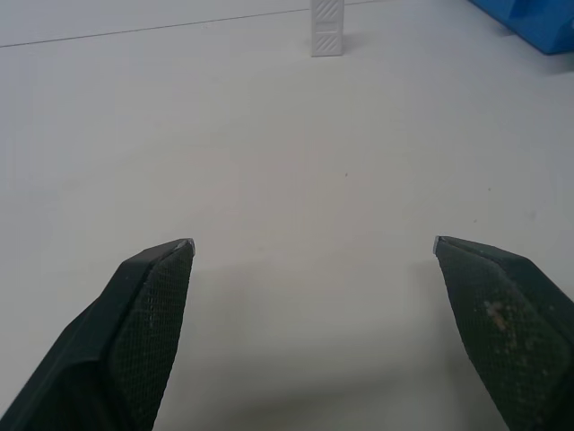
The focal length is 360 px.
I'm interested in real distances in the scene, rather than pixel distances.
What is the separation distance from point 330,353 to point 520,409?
0.047m

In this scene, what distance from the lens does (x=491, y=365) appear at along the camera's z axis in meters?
0.073

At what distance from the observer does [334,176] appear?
0.490 ft

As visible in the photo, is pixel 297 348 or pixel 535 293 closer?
pixel 535 293

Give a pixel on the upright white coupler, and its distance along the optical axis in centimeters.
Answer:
(325, 27), 21.2 centimeters

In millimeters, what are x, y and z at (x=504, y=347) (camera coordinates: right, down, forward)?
(42, 26, 68)

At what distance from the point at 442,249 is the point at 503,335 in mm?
31

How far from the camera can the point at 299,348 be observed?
0.332 feet

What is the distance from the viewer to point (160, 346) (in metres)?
0.074

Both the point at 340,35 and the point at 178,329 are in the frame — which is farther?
the point at 340,35

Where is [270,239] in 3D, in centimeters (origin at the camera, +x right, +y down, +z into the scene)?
(-0.6, 0.8, 12.8)

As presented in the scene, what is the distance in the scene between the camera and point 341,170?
152 mm

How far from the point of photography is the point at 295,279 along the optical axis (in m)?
0.116

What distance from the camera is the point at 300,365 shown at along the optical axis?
0.098 meters

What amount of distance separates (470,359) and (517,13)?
0.778 ft

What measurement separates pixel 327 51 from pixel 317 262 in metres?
0.158

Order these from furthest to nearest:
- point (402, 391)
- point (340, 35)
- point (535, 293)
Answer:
point (340, 35), point (402, 391), point (535, 293)

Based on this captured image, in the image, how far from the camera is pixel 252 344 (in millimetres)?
100
